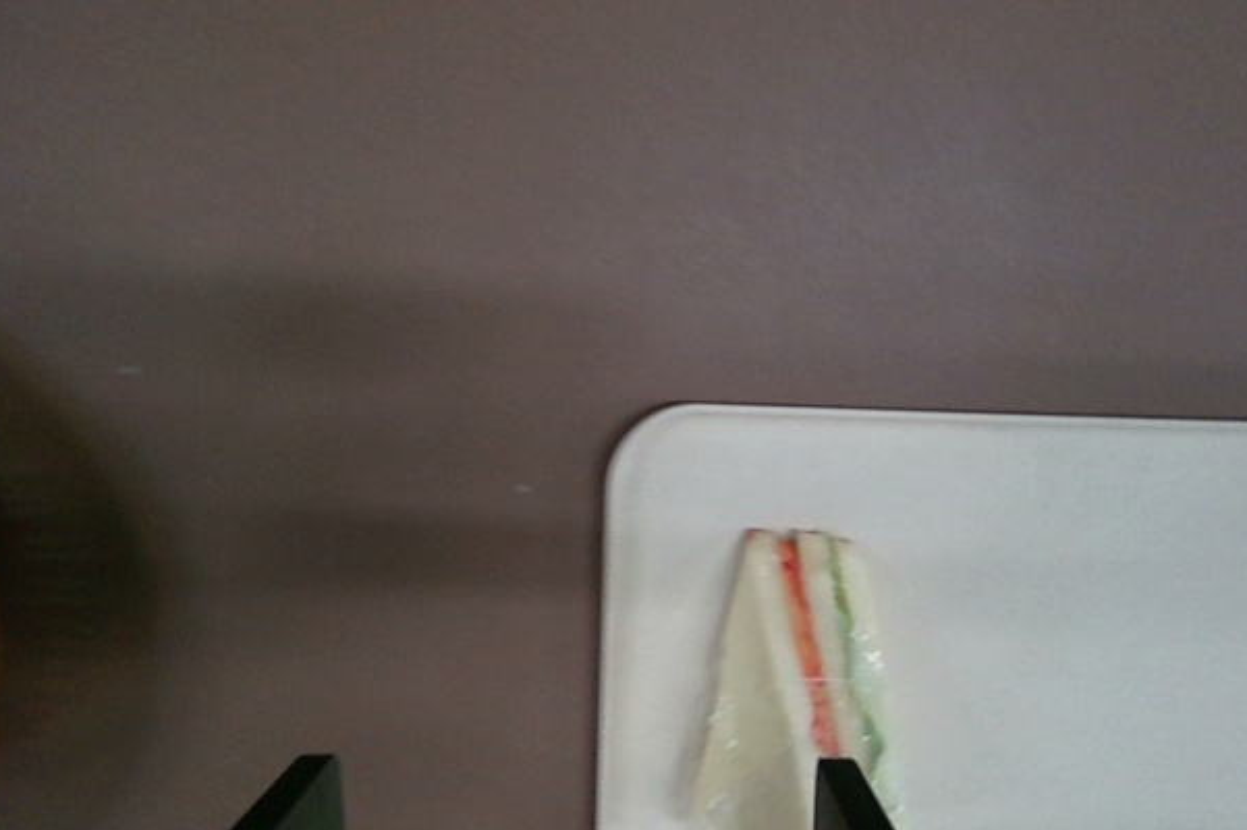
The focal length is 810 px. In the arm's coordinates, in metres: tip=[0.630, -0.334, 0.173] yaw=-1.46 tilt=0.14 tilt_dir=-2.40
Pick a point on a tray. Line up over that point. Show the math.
Tray: pixel (1096, 538)
Spot straight below the gripper: (577, 522)
Gap right in the image: about 0.225 m
Gap up in the image: about -0.015 m
Image right, in the arm's axes = (cos(yaw), sin(yaw)) = (cos(-1.46), sin(-1.46)) = (0.111, -0.994)
Image up, in the arm's axes = (-sin(yaw), cos(yaw)) = (0.994, 0.111)
Move = gap right * image right + gap up * image up = 0.225 * (0.111, -0.994) + (-0.015) * (0.994, 0.111) = (0.010, -0.225) m
Target = tip + move = (0.630, -0.334) + (0.010, -0.225) = (0.640, -0.559) m
Length of the move = sqrt(0.010^2 + (-0.225)^2) = 0.225 m
Lined up before moving (within 0.02 m)? 0.225 >= 0.02, so no
